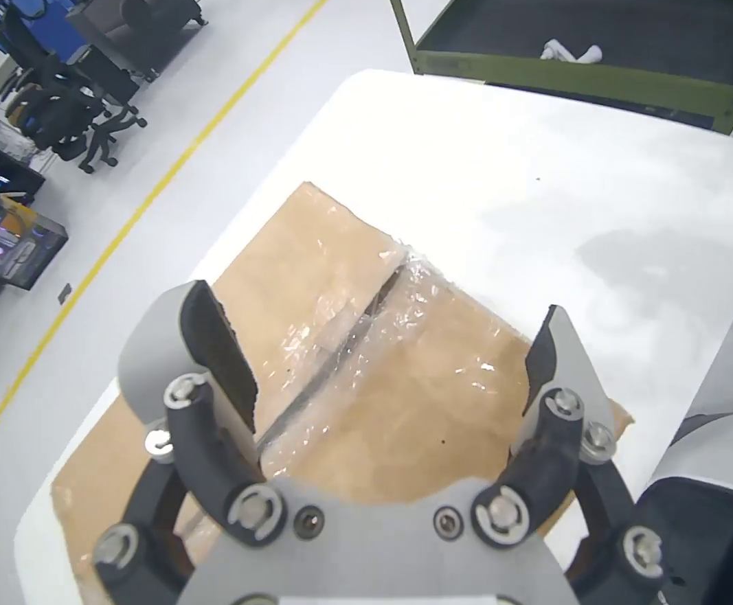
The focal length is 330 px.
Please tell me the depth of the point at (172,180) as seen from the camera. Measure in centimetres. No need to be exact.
Roughly 193 cm.
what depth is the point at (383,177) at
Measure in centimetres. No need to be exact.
It's about 44 cm away.
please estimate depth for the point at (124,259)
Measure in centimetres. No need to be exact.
That's 182 cm.
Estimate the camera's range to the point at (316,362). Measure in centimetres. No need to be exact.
Maybe 18 cm.
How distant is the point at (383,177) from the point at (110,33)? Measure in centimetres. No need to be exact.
Roughly 335 cm in a straight line.
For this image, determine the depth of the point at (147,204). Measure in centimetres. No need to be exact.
That's 195 cm.
